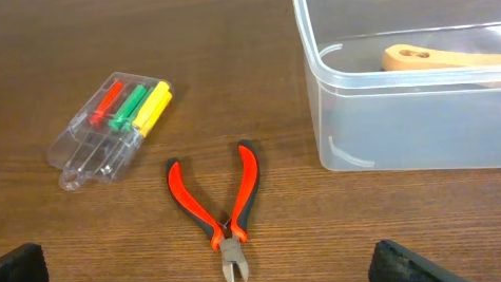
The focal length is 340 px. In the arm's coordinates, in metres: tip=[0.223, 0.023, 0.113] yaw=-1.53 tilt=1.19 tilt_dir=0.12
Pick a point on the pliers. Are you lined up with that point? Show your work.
Pliers: at (245, 193)
Going straight down, the gripper lands: below the picture
Gap right in the picture ≈ 0.005 m
Gap up in the picture ≈ 0.093 m
Picture right, in the arm's axes = (cos(yaw), sin(yaw)) = (cos(-1.53), sin(-1.53)) = (0.041, -0.999)
Picture up, in the arm's axes = (-sin(yaw), cos(yaw)) = (0.999, 0.041)
Move = gap right * picture right + gap up * picture up = 0.005 * (0.041, -0.999) + 0.093 * (0.999, 0.041) = (0.093, -0.001) m
Goal = tip + move = (0.223, 0.023) + (0.093, -0.001) = (0.316, 0.022) m
Length of the move = sqrt(0.093^2 + (-0.001)^2) = 0.093 m
Lined up (within 0.02 m)? 0.093 >= 0.02, so no
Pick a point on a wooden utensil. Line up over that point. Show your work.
Wooden utensil: at (463, 57)
Going straight down, the gripper lands: below the picture
Gap right in the picture ≈ 0.187 m
Gap up in the picture ≈ 0.194 m
Picture right, in the arm's axes = (cos(yaw), sin(yaw)) = (cos(-1.53), sin(-1.53)) = (0.041, -0.999)
Picture up, in the arm's axes = (-sin(yaw), cos(yaw)) = (0.999, 0.041)
Move = gap right * picture right + gap up * picture up = 0.187 * (0.041, -0.999) + 0.194 * (0.999, 0.041) = (0.201, -0.179) m
Goal = tip + move = (0.223, 0.023) + (0.201, -0.179) = (0.424, -0.156) m
Length of the move = sqrt(0.201^2 + (-0.179)^2) = 0.269 m
Lined up already (within 0.02 m)? 0.269 >= 0.02, so no
